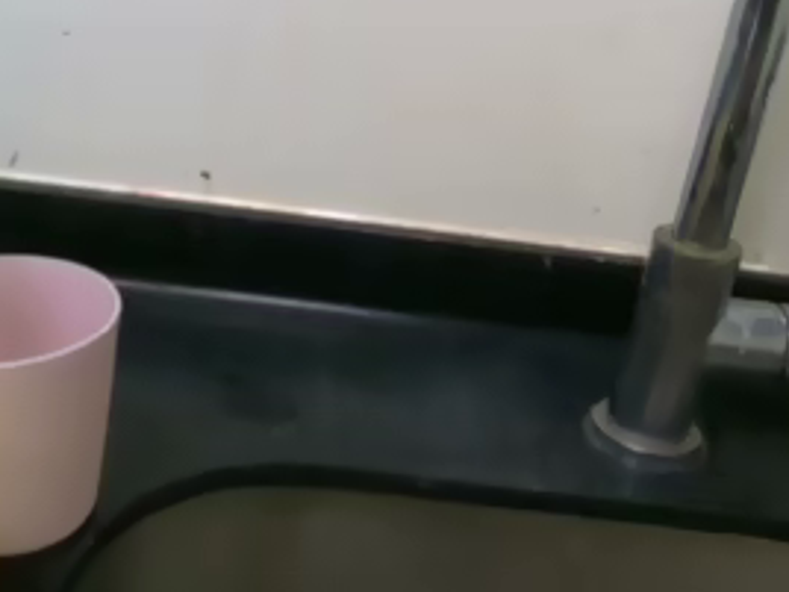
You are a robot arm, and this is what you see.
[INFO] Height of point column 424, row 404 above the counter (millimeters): 0
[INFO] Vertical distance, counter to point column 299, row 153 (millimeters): 76
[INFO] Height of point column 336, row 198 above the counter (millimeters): 55
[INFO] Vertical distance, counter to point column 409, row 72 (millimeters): 124
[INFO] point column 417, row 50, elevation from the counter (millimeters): 135
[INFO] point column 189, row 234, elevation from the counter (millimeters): 32
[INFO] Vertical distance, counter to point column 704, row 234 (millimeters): 100
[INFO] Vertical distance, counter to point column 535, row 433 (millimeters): 0
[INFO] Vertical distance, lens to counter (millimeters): 246
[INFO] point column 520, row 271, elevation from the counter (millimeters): 34
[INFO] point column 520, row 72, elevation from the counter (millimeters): 130
